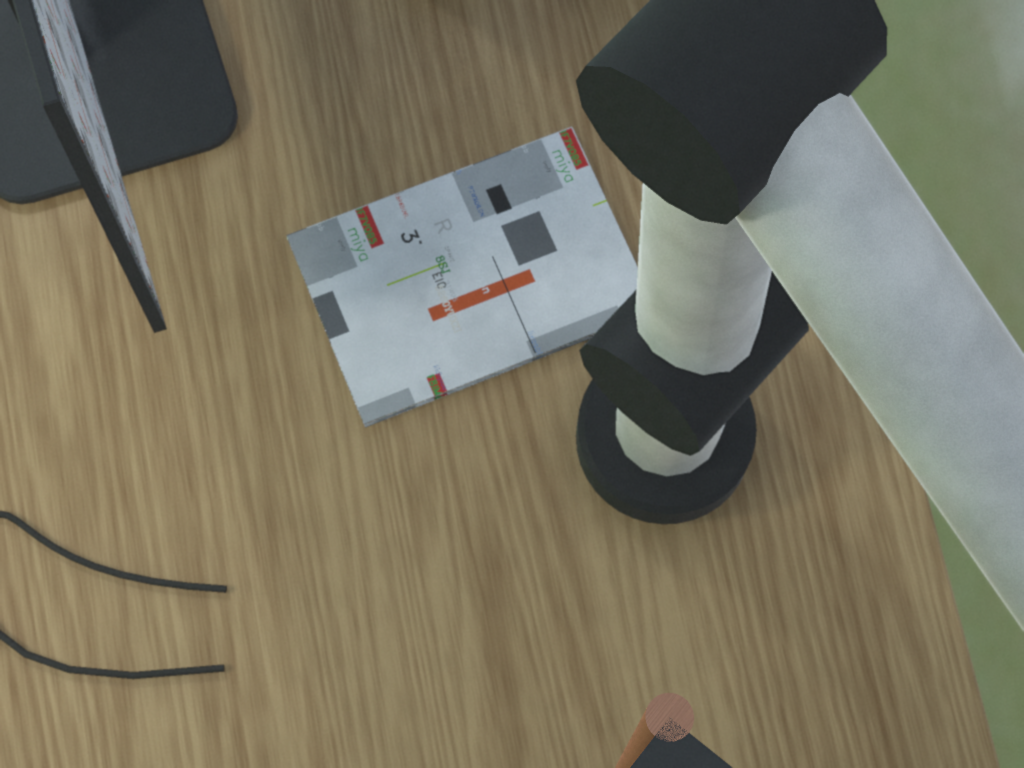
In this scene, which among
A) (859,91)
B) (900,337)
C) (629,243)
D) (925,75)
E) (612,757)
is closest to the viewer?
(900,337)

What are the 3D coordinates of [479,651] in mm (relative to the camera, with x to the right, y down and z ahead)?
(-20, 163, 1223)

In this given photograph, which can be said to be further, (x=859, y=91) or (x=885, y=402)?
(x=859, y=91)

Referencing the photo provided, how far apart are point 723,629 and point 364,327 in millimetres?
295

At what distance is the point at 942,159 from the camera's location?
5.611 feet

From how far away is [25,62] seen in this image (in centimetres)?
132.6

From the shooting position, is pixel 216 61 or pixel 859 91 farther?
pixel 859 91

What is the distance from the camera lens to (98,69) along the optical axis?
1325 millimetres

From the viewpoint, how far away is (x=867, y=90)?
6.242 feet

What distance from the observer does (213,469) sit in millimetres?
1255

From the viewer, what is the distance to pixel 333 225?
129.5cm

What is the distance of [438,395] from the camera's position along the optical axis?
127.0 centimetres

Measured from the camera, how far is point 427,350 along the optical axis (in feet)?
4.169

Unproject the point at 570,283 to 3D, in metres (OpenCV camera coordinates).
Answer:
(0.038, -0.065, 1.285)

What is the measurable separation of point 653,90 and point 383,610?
56.1 cm

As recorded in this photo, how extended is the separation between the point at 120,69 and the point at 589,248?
0.334 metres

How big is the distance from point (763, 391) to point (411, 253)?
0.242 meters
